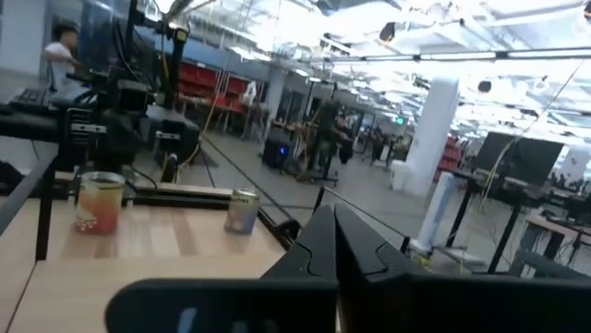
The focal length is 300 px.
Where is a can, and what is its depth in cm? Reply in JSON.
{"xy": [245, 200], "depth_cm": 67.1}
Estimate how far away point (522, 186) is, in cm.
260.0
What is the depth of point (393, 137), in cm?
545.4
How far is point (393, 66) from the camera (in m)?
5.24
